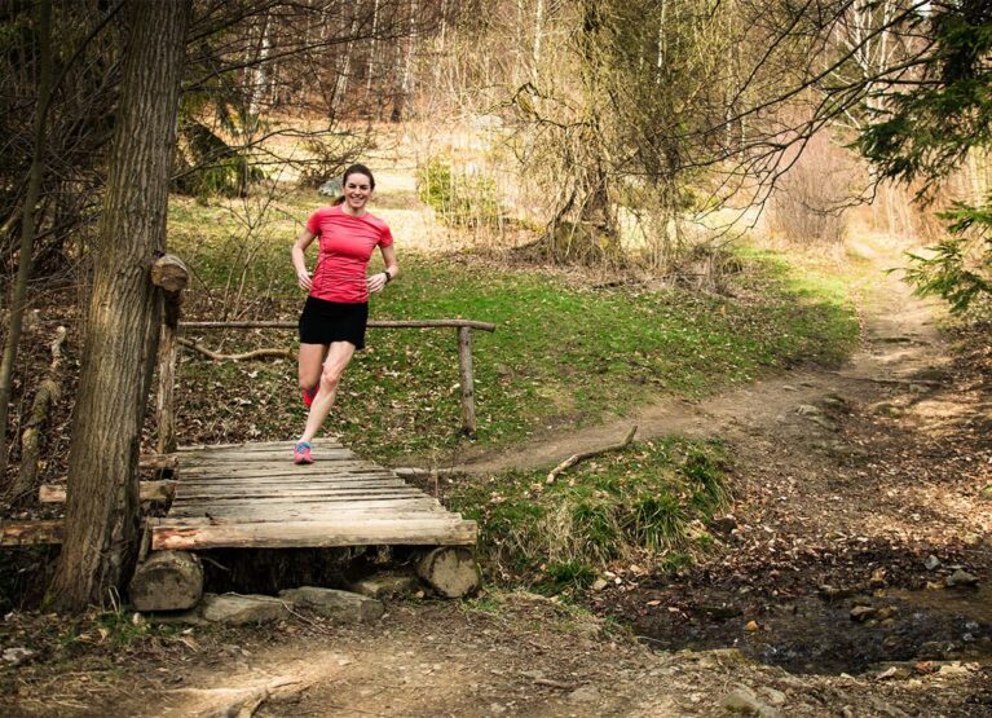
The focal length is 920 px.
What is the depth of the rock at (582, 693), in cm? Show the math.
Opposite edges: (568, 696), (600, 694)
Physical size ≈ 16.5 cm
Size in the image = √((600 - 568)² + (696 - 694)²) = 32 px
Depth = focal length × physical size / size in the image = 920 × 16.5 / 32 = 474.4 cm
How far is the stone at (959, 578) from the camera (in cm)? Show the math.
Opposite edges: (945, 579), (978, 579)
Physical size ≈ 26.8 cm
Size in the image = 978 - 945 = 33 px
Depth = focal length × physical size / size in the image = 920 × 26.8 / 33 = 747.2 cm
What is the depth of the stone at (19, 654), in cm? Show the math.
Opposite edges: (0, 655), (35, 655)
Physical size ≈ 16.9 cm
Size in the image = 35 - 0 = 35 px
Depth = focal length × physical size / size in the image = 920 × 16.9 / 35 = 444.2 cm
